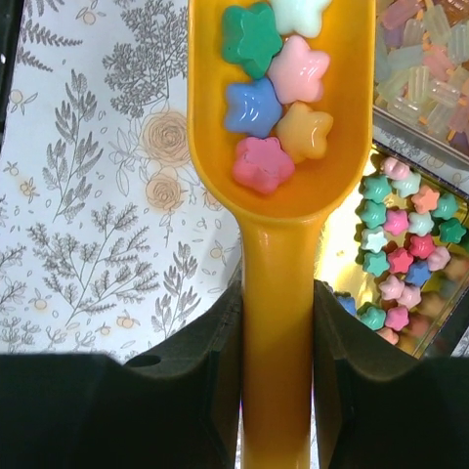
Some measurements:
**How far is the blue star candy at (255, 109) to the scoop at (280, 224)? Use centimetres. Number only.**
4

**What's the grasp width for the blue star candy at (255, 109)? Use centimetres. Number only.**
2

